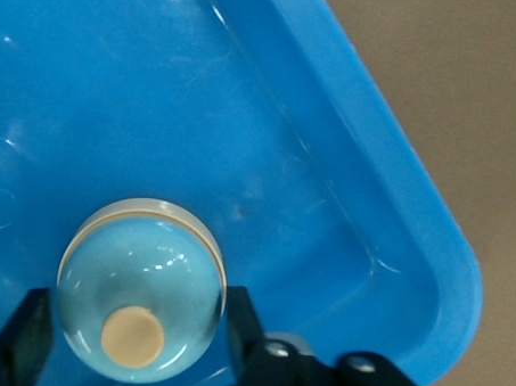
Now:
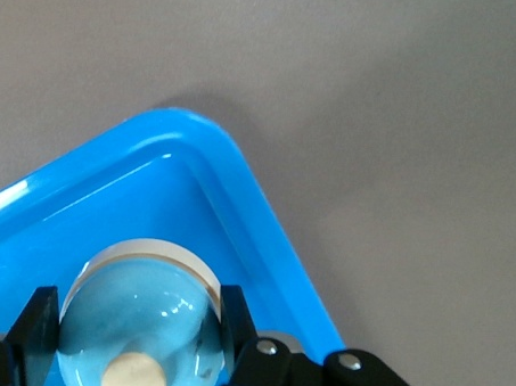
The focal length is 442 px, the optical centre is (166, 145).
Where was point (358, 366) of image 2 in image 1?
on the gripper
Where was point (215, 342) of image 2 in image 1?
moved
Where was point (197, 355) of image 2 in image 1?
moved
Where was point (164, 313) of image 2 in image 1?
moved
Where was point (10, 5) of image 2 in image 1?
out of view
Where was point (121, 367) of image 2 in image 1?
moved
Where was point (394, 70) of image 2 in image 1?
out of view
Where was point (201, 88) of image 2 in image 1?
out of view
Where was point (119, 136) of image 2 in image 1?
out of view
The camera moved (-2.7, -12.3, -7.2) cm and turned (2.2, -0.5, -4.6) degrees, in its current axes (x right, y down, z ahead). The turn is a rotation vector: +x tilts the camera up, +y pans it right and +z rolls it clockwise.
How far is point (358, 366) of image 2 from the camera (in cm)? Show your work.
Same point in image 1: it moves with the camera, so can't triangulate
Depth by eye ≈ 10.2 cm
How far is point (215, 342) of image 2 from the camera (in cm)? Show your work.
Same point in image 1: it moved, so can't triangulate
Depth by eye ≈ 14.0 cm
